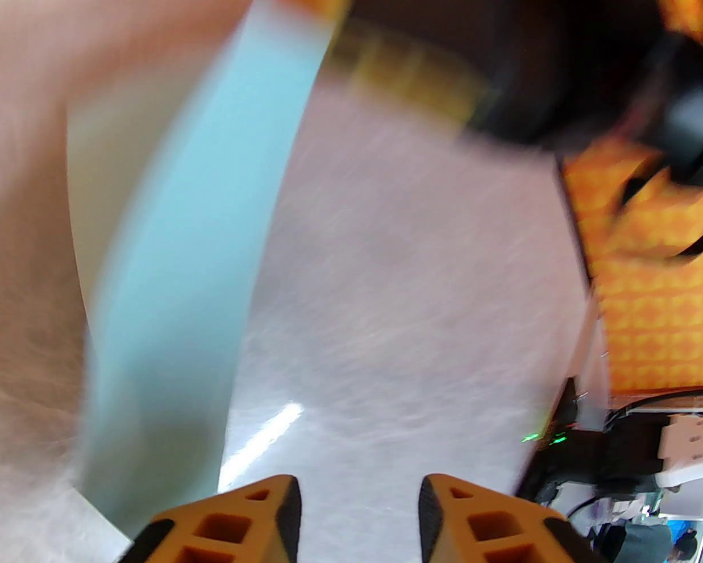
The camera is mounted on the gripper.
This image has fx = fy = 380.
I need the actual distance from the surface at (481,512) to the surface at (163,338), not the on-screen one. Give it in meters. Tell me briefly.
Around 0.118 metres.
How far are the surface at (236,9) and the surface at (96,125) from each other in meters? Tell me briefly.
~0.100 metres
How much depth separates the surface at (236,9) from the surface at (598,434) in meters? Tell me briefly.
Something like 0.164 metres.
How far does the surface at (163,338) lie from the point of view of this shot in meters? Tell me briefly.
Maybe 0.128 metres.
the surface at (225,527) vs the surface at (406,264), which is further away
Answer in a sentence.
The surface at (406,264) is the more distant one.
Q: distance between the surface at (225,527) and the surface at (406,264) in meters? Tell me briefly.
Just about 0.172 metres.
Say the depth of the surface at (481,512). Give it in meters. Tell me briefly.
Roughly 0.065 metres.
